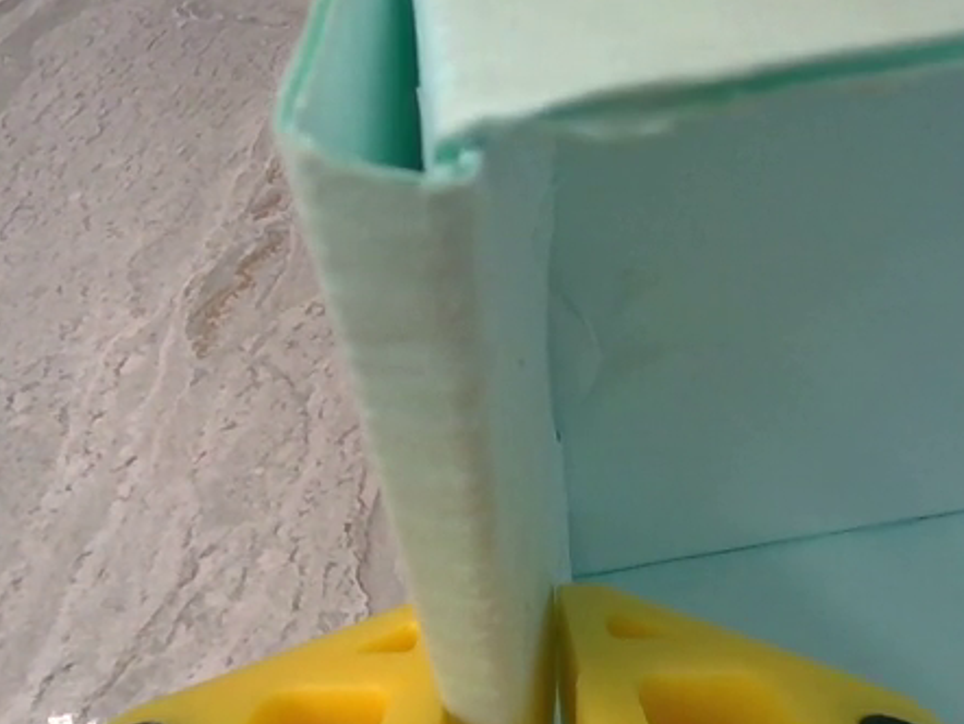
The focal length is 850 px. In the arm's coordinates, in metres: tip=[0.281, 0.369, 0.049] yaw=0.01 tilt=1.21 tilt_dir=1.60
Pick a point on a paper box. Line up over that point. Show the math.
Paper box: at (849, 286)
Spot straight below the gripper: (512, 630)
Offset right in the picture ≈ 0.033 m
Offset up in the picture ≈ 0.015 m
Picture right, in the arm's axes = (cos(yaw), sin(yaw)) = (cos(0.01), sin(0.01)) = (1.000, 0.010)
Picture up, in the arm's axes = (-sin(yaw), cos(yaw)) = (-0.010, 1.000)
Move = offset right × picture right + offset up × picture up = 0.033 × (1.000, 0.010) + 0.015 × (-0.010, 1.000) = (0.033, 0.015) m
Goal = tip + move = (0.281, 0.369) + (0.033, 0.015) = (0.314, 0.384) m
Distance to move = √(0.033² + 0.015²) = 0.036 m
Lined up before moving (within 0.02 m)? 0.036 ≥ 0.02, so no
